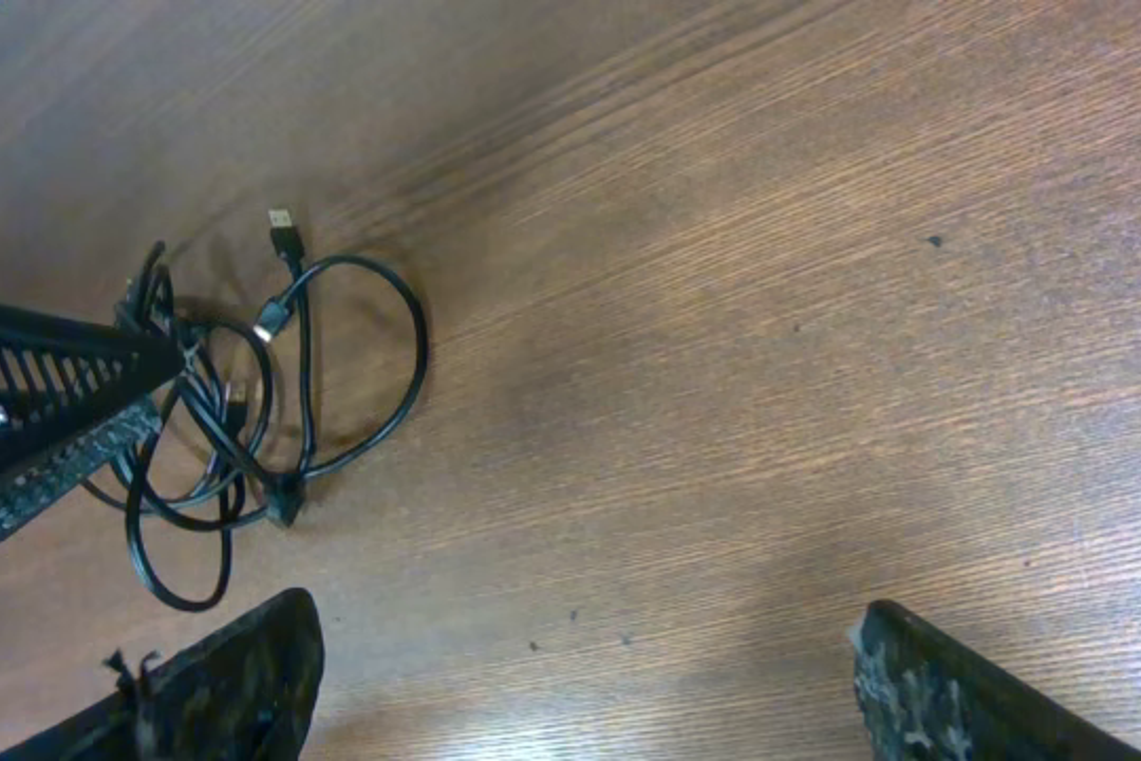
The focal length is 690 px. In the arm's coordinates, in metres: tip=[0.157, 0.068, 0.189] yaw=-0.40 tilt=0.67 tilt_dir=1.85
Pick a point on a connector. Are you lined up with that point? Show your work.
Connector: pixel (273, 316)
Going straight down, the gripper lands at: (821, 502)
Gap right in the image ≈ -0.324 m
Gap up in the image ≈ 0.098 m
Image right, in the arm's axes = (cos(yaw), sin(yaw)) = (cos(-0.40), sin(-0.40)) = (0.921, -0.389)
Image up, in the arm's axes = (-sin(yaw), cos(yaw)) = (0.389, 0.921)
Move = gap right × image right + gap up × image up = -0.324 × (0.921, -0.389) + 0.098 × (0.389, 0.921) = (-0.260, 0.216) m
Target = tip + move = (0.157, 0.068) + (-0.260, 0.216) = (-0.103, 0.284) m
Distance to move = √((-0.260)² + 0.216²) = 0.338 m
Lined up (within 0.02 m)? 0.338 ≥ 0.02, so no
